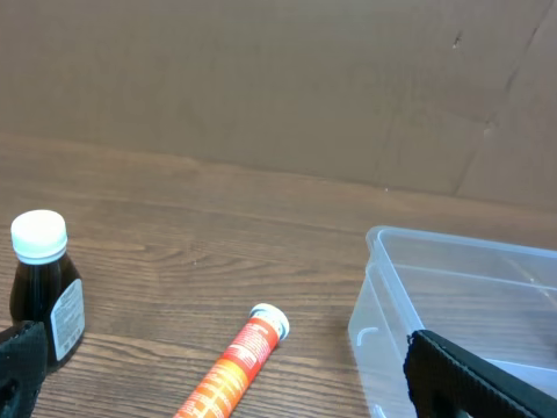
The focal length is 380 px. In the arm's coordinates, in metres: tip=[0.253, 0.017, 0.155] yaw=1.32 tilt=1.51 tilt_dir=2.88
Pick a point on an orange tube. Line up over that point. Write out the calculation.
Orange tube: at (212, 401)
Going straight down, the gripper lands: below the picture
Gap right in the picture: about 0.013 m
Gap up in the picture: about 0.073 m
Picture right, in the arm's axes = (cos(yaw), sin(yaw)) = (cos(1.32), sin(1.32)) = (0.248, 0.969)
Picture up, in the arm's axes = (-sin(yaw), cos(yaw)) = (-0.969, 0.248)
Move = gap right * picture right + gap up * picture up = 0.013 * (0.248, 0.969) + 0.073 * (-0.969, 0.248) = (-0.068, 0.031) m
Goal = tip + move = (0.253, 0.017) + (-0.068, 0.031) = (0.185, 0.048) m
Distance to move = sqrt((-0.068)^2 + 0.031^2) = 0.075 m
Lined up to begin with (within 0.02 m)? 0.075 >= 0.02, so no
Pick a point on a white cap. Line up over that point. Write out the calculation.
White cap: at (40, 228)
Going straight down, the gripper lands: below the picture
Gap right in the picture: about -0.099 m
Gap up in the picture: about 0.116 m
Picture right, in the arm's axes = (cos(yaw), sin(yaw)) = (cos(1.32), sin(1.32)) = (0.248, 0.969)
Picture up, in the arm's axes = (-sin(yaw), cos(yaw)) = (-0.969, 0.248)
Move = gap right * picture right + gap up * picture up = -0.099 * (0.248, 0.969) + 0.116 * (-0.969, 0.248) = (-0.137, -0.067) m
Goal = tip + move = (0.253, 0.017) + (-0.137, -0.067) = (0.116, -0.050) m
Distance to move = sqrt((-0.137)^2 + (-0.067)^2) = 0.153 m
Lined up to begin with (within 0.02 m)? 0.153 >= 0.02, so no
